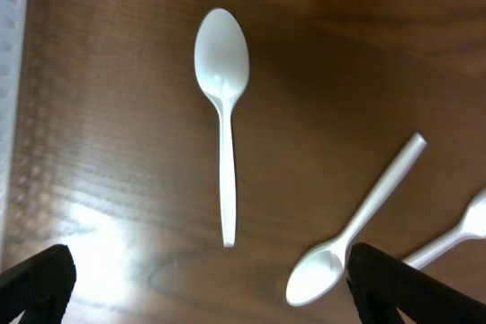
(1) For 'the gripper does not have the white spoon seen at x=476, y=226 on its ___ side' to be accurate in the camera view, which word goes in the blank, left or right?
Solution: left
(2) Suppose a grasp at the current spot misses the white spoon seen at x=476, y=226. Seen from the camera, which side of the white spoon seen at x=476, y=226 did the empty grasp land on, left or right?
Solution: left
